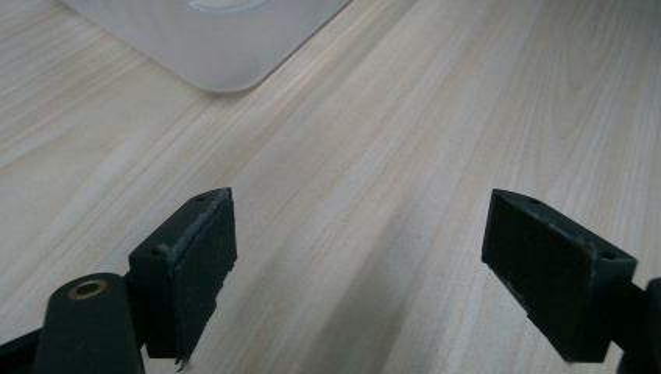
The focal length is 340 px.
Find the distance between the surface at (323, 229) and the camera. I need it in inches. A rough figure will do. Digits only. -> 5
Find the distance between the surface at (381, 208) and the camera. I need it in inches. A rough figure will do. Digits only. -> 6
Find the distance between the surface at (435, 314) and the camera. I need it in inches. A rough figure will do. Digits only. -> 5
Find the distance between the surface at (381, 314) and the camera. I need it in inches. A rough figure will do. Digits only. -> 5
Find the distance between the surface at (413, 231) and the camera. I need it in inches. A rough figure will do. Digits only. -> 6
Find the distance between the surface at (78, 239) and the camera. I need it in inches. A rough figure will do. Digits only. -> 5
